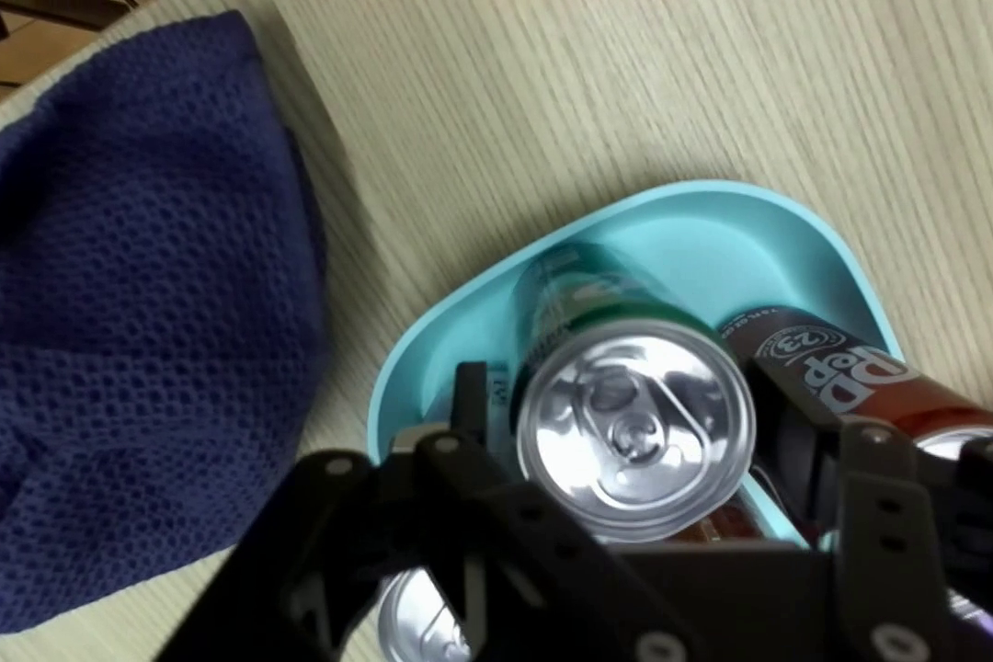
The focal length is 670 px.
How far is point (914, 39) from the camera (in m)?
0.236
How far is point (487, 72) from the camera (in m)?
0.240
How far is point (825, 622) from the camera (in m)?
0.084
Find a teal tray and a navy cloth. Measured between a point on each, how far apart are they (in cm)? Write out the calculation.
Teal tray: pixel (724, 248), depth: about 25.4 cm
Navy cloth: pixel (142, 323), depth: about 19.0 cm
Difference across the image: about 18.8 cm
Depth difference = 25.4 - 19.0 = 6.4 cm
Total distance = sqrt(difference across the image^2 + depth difference^2) = sqrt(18.8^2 + 6.4^2) = 19.9 cm
